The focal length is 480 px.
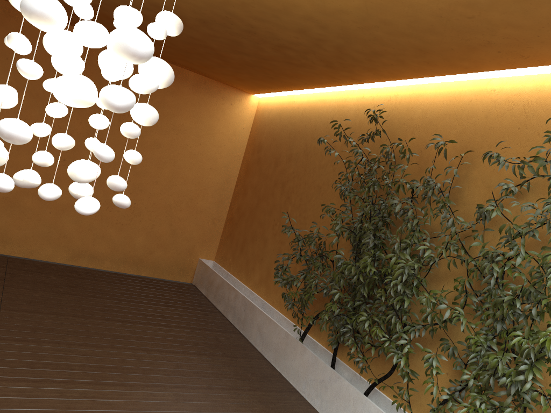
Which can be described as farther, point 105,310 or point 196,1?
point 105,310

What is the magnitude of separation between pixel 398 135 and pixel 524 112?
122cm

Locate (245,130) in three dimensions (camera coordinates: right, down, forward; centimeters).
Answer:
(-45, -115, 724)

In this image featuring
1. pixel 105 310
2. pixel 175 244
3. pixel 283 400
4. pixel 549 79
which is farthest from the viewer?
pixel 175 244

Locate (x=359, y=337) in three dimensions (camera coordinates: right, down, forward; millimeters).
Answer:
(700, 1094, 3969)

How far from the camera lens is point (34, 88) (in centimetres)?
589

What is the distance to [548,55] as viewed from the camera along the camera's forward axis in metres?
2.94

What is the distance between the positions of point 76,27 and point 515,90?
2978mm

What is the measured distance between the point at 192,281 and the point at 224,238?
2.70ft

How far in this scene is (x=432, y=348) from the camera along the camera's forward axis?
3.52 metres

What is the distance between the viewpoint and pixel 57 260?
249 inches

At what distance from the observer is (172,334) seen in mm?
4917

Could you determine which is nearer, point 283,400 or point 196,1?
point 196,1

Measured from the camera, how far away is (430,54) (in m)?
3.49

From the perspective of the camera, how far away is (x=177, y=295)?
635cm

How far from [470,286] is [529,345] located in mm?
487

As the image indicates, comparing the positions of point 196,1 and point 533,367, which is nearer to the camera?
point 533,367

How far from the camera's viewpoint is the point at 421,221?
3549 mm

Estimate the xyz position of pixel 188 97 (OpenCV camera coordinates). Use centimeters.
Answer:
(-123, -155, 676)

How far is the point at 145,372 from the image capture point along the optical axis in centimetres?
391

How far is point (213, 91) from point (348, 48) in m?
3.42

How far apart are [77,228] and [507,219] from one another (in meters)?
5.33

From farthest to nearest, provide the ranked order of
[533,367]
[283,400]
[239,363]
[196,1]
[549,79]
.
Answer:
[239,363]
[283,400]
[196,1]
[549,79]
[533,367]
